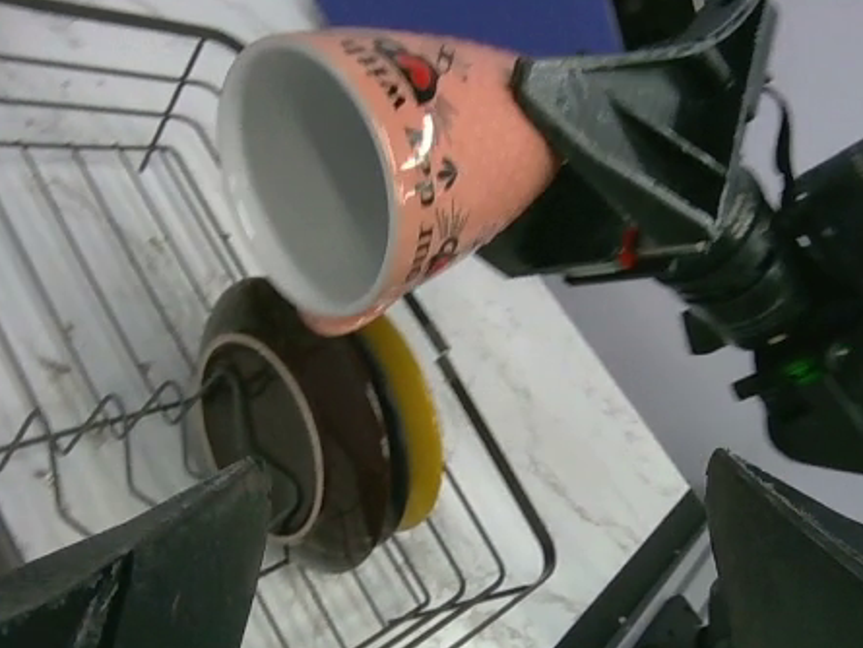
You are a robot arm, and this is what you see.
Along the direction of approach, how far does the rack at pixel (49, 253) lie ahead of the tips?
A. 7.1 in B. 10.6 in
B
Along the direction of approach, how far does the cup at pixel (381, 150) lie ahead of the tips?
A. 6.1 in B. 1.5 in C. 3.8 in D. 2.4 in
D
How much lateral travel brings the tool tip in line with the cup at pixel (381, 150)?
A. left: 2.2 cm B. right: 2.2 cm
A
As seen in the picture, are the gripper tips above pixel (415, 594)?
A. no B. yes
B
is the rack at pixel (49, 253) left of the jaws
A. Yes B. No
A
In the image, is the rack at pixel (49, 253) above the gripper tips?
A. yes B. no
A
